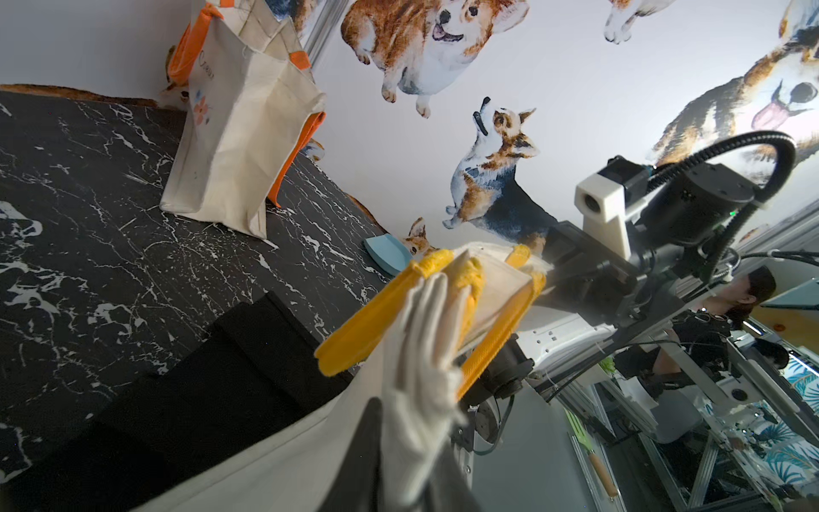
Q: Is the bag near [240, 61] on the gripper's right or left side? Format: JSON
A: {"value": "left"}
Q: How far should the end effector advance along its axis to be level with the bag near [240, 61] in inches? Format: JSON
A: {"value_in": 12.6}
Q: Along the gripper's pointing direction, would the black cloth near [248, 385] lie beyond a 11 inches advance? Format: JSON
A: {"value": false}
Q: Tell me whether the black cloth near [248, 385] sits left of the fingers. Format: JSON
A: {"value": true}
